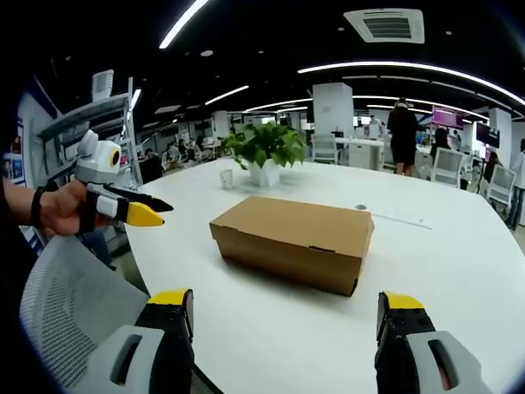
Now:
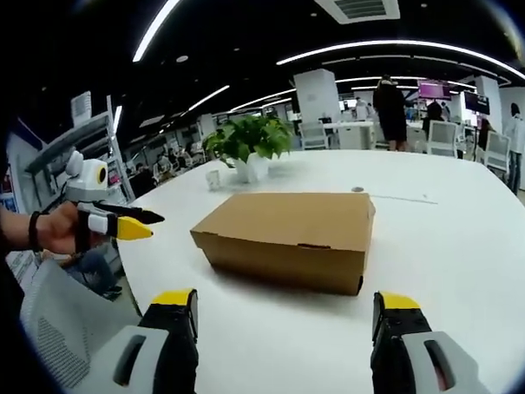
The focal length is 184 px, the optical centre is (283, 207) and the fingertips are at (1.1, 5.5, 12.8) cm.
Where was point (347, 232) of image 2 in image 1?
[347, 241]
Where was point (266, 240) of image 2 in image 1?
[280, 240]
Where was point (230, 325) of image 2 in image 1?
[238, 312]
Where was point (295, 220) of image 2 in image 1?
[305, 226]
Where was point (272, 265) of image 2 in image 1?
[281, 261]
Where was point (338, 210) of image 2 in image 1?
[343, 222]
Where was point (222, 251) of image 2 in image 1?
[235, 244]
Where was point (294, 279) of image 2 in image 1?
[299, 277]
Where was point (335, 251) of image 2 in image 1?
[338, 255]
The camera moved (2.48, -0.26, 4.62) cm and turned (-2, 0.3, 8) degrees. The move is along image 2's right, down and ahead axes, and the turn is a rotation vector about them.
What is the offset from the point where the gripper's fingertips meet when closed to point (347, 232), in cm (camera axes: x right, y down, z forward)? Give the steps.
Same point in image 1: (347, 241)
Lens distortion: small
With the camera's turn undone = (347, 241) rotated by (2, -0.3, -8) degrees = (349, 225)
Shift in y = 225 - 232 = -7 px, too small to triangulate
Estimated depth ~ 21.9 cm
Right of the camera ~ 7.9 cm
Down from the camera ~ 3.2 cm
Offset = (right, down, depth) - fingertips = (7.9, 3.2, 21.9) - (1.1, 5.5, 12.8) = (6.8, -2.3, 9.1) cm
Would the fingertips close on that exact spot? no
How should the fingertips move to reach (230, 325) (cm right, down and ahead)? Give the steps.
Same point in image 1: (238, 312)
Lens distortion: too large to triangulate
Estimated depth ~ 21.9 cm
Right of the camera ~ -7.8 cm
Down from the camera ~ 17.2 cm
Offset = (right, down, depth) - fingertips = (-7.8, 17.2, 21.9) - (1.1, 5.5, 12.8) = (-8.9, 11.7, 9.1) cm
Would the fingertips close on that exact spot? no
